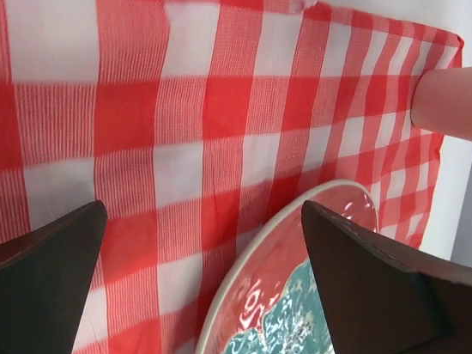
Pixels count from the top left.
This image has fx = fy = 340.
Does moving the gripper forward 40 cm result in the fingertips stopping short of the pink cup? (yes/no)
No.
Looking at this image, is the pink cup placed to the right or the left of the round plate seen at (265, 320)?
Right.
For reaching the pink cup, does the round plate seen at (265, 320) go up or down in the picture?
Up.
